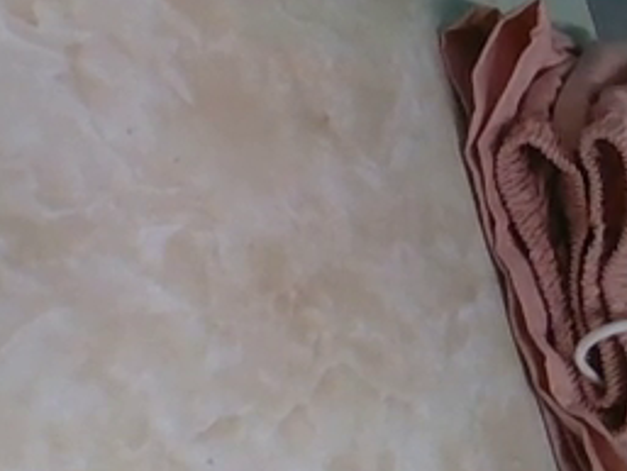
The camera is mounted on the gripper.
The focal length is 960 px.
Q1. In terms of distance to the camera, which is greater: the surface at [381, 1] or the surface at [8, 191]?
A1. The surface at [381, 1], I'd say.

Q2. The surface at [15, 147] is how far from the camera? (in inches) Round it.
A2. It's about 11 inches away.

Q3. how far is the surface at [530, 301] from the surface at [15, 147] in real life
(in inches) Round it.
A3. Just about 12 inches.

Q4. Looking at this photo, what's the depth of the surface at [130, 318]? (in inches) Round it.
A4. The depth is 11 inches.

Q5. Check the photo: how much farther is the surface at [530, 301] than the surface at [469, 455]? (in inches) Round it.
A5. by 3 inches

Q6. Report the depth value at the surface at [252, 196]. (in inches) Round it.
A6. It's 14 inches away.

